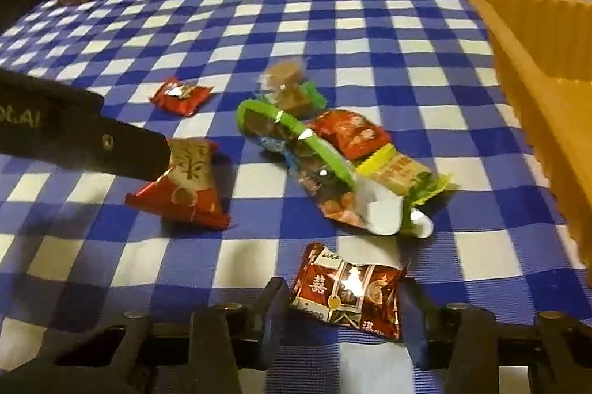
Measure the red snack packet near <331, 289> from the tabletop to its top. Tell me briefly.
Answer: It's 0.03 m tall.
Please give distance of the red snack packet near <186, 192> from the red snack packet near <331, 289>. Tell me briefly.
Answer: roughly 0.09 m
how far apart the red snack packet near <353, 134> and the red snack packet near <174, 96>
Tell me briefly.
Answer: Looks like 0.14 m.
